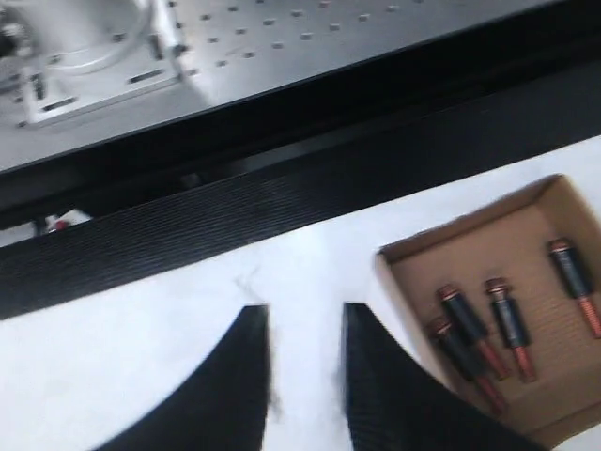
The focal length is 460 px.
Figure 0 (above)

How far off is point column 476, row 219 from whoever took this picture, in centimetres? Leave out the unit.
32.6
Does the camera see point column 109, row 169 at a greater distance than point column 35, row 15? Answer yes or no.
yes
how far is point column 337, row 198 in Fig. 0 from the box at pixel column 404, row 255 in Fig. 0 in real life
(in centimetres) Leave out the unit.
6.3
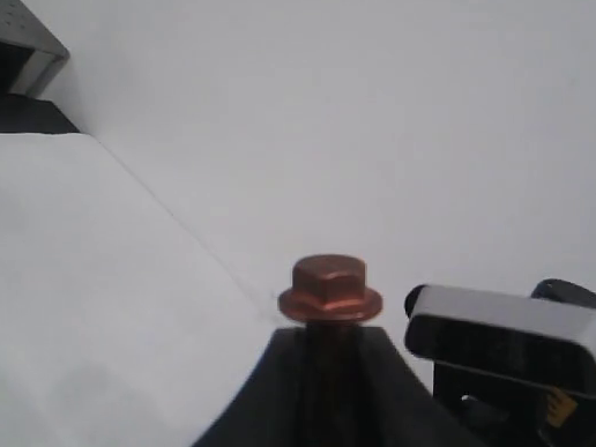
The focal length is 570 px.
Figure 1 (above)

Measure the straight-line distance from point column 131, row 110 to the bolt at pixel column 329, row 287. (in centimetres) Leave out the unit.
66.0
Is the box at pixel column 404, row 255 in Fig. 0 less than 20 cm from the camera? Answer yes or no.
no
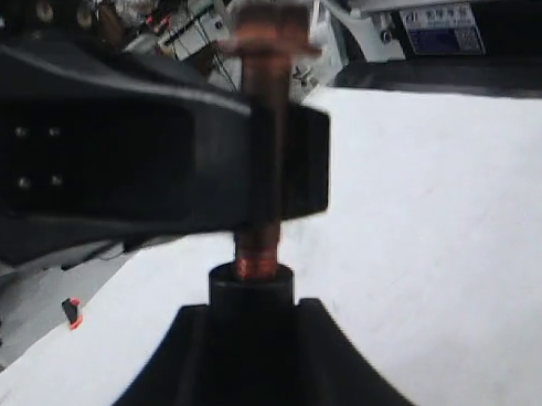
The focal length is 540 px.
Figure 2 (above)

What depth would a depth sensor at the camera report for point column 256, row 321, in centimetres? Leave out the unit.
10.3
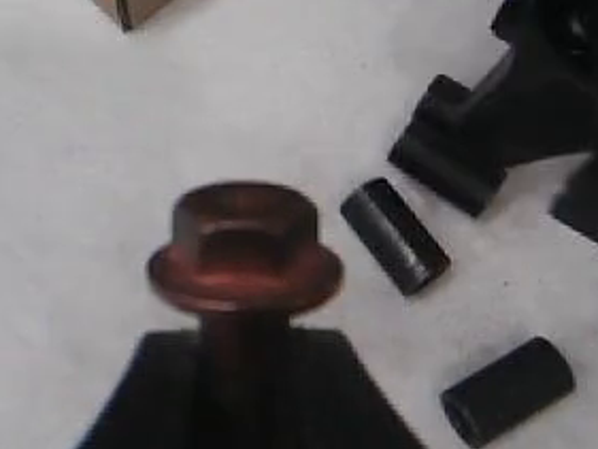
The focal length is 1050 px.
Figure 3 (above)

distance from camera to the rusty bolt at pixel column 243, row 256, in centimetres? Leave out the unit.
10.0
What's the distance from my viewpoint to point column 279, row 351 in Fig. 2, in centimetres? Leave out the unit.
10.5
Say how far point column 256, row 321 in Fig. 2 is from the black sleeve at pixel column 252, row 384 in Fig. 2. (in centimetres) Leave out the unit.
1.2
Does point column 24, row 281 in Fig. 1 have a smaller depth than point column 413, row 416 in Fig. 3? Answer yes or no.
no
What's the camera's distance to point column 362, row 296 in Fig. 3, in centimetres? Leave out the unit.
31.6
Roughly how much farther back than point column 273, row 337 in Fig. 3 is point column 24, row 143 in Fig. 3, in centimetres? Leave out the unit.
22.3
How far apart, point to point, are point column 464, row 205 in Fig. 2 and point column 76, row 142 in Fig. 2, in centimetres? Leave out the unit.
42.0
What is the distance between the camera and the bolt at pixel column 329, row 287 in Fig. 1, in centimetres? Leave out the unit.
10.4
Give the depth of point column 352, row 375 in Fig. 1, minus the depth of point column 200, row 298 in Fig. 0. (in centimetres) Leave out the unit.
-22.7
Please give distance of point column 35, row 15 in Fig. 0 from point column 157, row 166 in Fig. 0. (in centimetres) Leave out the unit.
12.3
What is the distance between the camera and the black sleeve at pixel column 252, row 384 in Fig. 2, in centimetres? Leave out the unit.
10.4
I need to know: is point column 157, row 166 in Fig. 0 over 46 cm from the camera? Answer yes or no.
no
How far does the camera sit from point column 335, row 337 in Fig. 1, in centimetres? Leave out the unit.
10.5
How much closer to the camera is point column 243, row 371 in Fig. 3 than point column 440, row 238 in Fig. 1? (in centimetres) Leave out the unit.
54.2
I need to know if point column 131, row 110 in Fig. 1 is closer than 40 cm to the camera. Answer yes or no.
no
